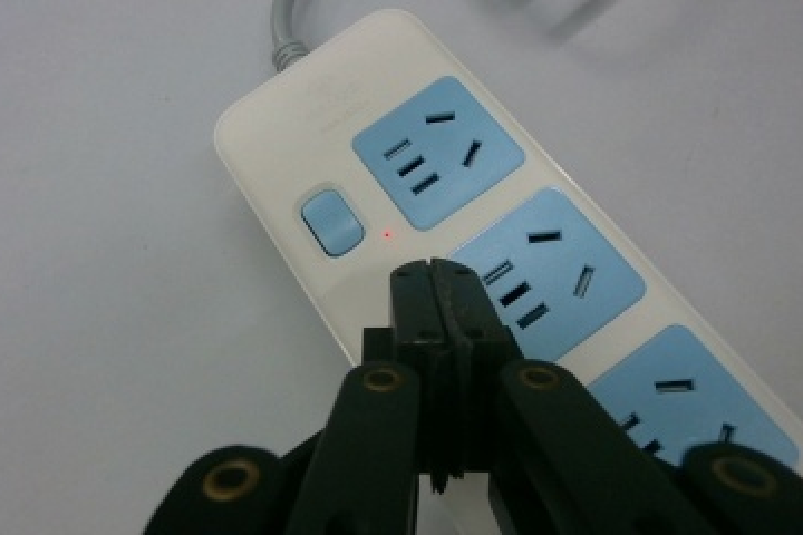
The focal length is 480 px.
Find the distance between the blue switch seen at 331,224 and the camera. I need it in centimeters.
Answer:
Roughly 12.5 centimeters
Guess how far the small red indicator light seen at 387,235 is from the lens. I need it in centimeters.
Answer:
Roughly 12.2 centimeters
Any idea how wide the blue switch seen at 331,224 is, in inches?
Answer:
Roughly 0.5 inches
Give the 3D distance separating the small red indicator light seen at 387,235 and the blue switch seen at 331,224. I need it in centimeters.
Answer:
Roughly 1.5 centimeters
